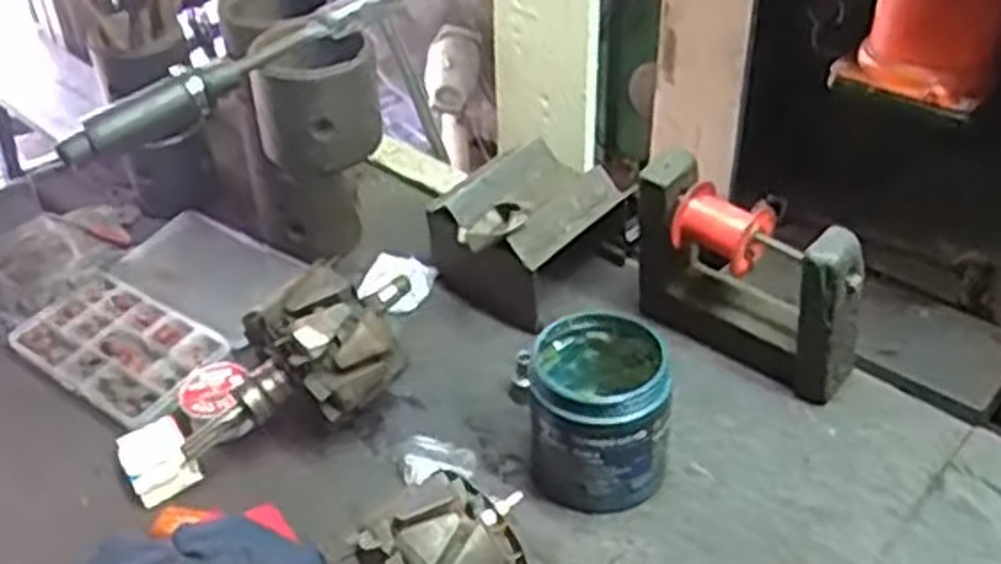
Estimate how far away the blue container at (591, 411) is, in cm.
67.9
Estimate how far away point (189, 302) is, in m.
0.826
